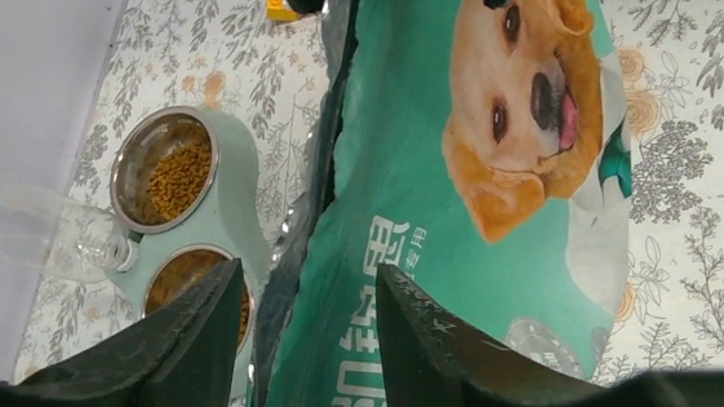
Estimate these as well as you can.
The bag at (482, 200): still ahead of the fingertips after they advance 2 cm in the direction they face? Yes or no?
Yes

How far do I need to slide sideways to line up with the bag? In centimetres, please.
6 cm right

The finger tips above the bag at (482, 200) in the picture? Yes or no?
No

